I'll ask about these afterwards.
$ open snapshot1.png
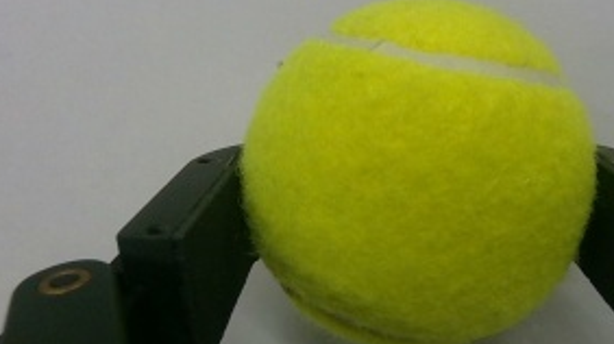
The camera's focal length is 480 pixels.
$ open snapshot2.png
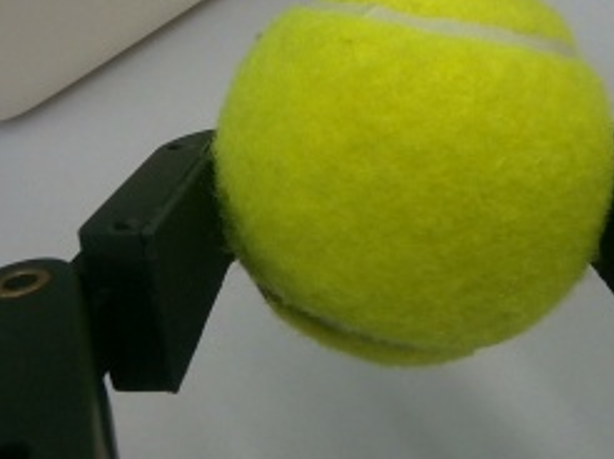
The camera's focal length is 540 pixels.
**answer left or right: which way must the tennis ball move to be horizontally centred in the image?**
left

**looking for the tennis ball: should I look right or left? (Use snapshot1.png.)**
right

